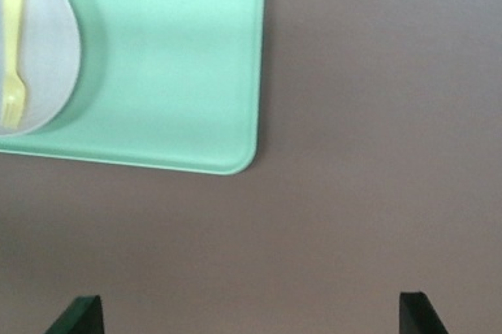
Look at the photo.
From the wrist camera, does the plate @ (48, 39) show up left or right of the gripper?

left

how much do we shift the wrist sideways to center the fingers on the tray @ (178, 39)
In metres, please. Number only. Use signs: + is right.

-0.090

